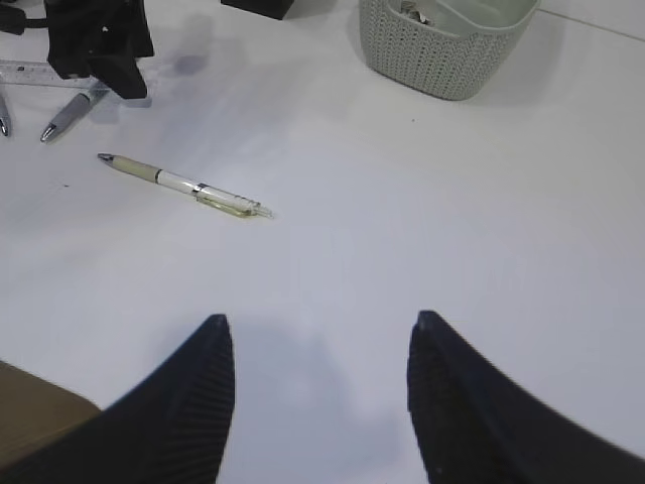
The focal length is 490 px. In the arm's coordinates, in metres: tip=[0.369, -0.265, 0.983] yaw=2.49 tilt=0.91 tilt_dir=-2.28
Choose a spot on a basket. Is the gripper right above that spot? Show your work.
Basket: pixel (446, 59)
Going straight down, the gripper lands at: (285, 422)
Gap right in the picture ≈ 0.135 m
Gap up in the picture ≈ 0.295 m
Picture right, in the arm's axes = (cos(yaw), sin(yaw)) = (cos(2.49), sin(2.49)) = (-0.795, 0.606)
Picture up, in the arm's axes = (-sin(yaw), cos(yaw)) = (-0.606, -0.795)
Move = gap right × picture right + gap up × picture up = 0.135 × (-0.795, 0.606) + 0.295 × (-0.606, -0.795) = (-0.286, -0.153) m
Target = tip + move = (0.369, -0.265) + (-0.286, -0.153) = (0.083, -0.418) m
Distance to move = √((-0.286)² + (-0.153)²) = 0.324 m
Lined up (within 0.02 m)? 0.324 ≥ 0.02, so no
